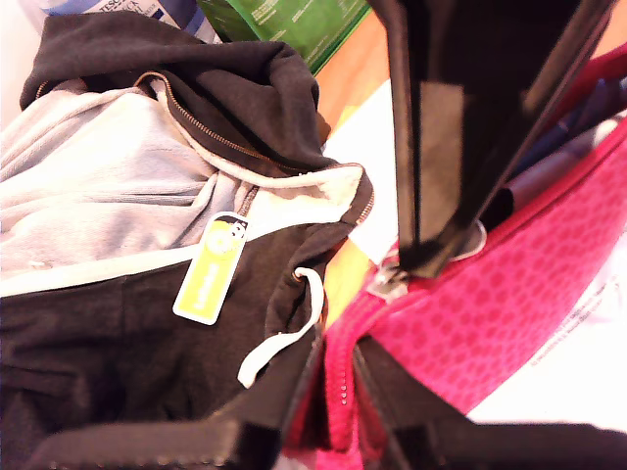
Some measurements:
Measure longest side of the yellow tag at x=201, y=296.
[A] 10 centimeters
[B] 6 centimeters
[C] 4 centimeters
A
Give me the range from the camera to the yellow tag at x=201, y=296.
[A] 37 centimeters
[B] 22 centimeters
A
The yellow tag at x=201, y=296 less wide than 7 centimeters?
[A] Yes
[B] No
A
